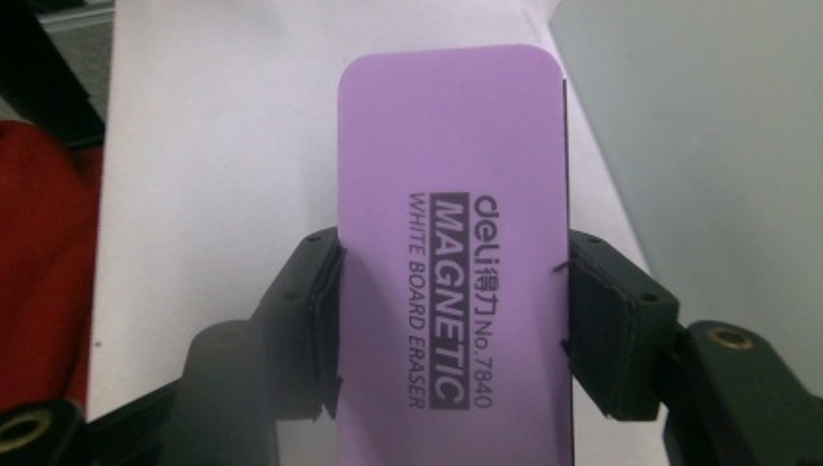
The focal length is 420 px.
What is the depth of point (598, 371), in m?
0.074
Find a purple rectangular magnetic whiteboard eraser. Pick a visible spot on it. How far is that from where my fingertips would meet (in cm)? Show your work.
Where the fingertips would meet: at (444, 257), depth ≈ 11.2 cm
Purple rectangular magnetic whiteboard eraser: at (455, 393), depth ≈ 7.9 cm
Forward = object depth - fingertip depth = 7.9 - 11.2 = -3.3 cm
Right of the fingertips ≈ 0.0 cm
Down from the fingertips ≈ 2.4 cm
Straight-line distance = √(forward² + right² + down²) = √((-3.3)² + 0.0² + 2.4²) = 4.1 cm
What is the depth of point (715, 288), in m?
0.137
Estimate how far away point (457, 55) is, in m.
0.082
